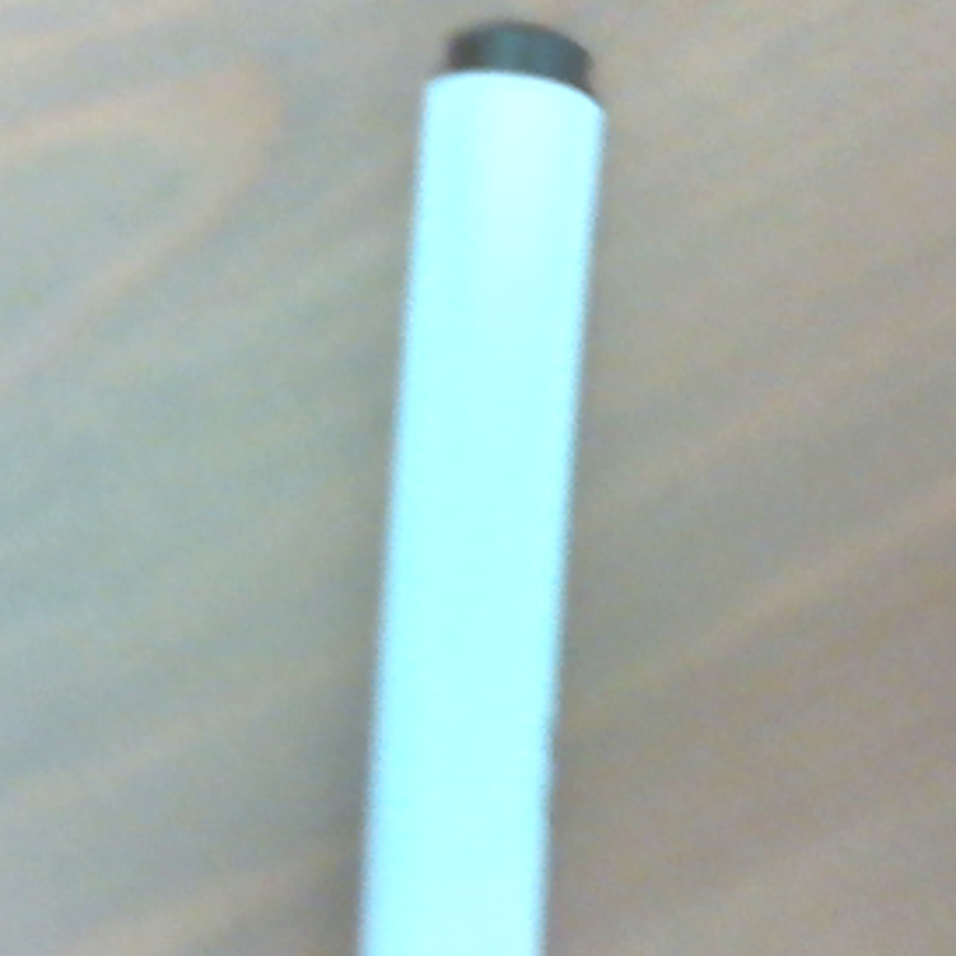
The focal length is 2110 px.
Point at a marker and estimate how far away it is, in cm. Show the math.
Location: (474, 663)
Edges: (376, 686), (558, 697)
Apparent size = √((558 − 376)² + (697 − 686)²) = 182 px
Actual size ≈ 1.5 cm
Depth = focal length × actual size / apparent size = 2110 × 1.5 / 182 = 17.4 cm
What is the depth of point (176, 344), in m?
0.193
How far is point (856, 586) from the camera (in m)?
0.190
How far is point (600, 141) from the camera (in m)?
0.194
